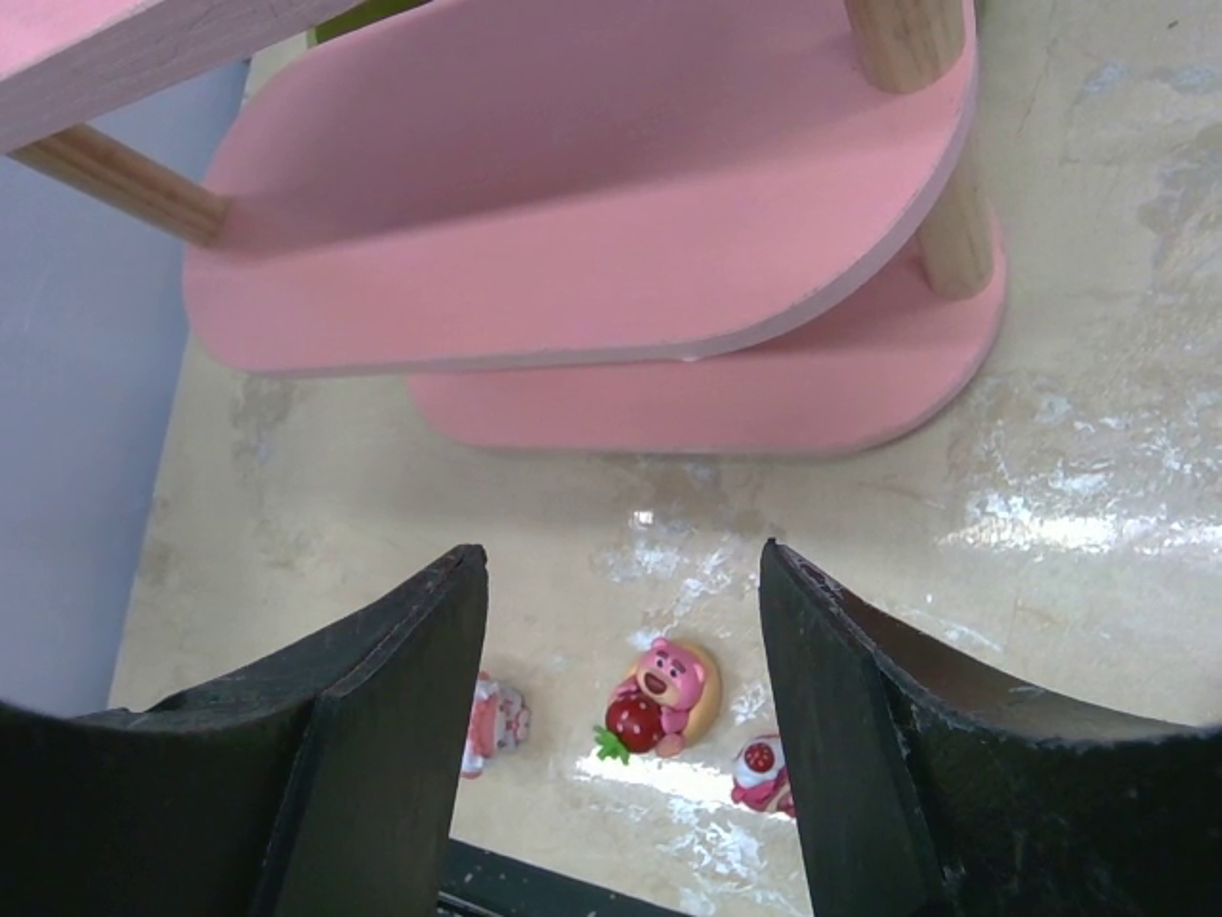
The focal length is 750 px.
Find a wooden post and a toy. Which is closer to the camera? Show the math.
Wooden post: at (79, 157), depth ≈ 34.0 cm
Toy: at (669, 698), depth ≈ 39.1 cm
Depths: 34.0 < 39.1
Closer to the camera: wooden post
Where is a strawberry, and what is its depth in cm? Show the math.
Pixel: (634, 717)
Opposite edges: (596, 731), (660, 725)
Size in pixels = √((660 − 596)² + (731 − 725)²) = 64 px
Real size ≈ 3.3 cm
Distance from the camera = focal length × real size ÷ size in pixels = 750 × 3.3 ÷ 64 = 38.7 cm
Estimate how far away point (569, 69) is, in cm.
29.5
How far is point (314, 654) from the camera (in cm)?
9.0
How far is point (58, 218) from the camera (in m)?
0.679
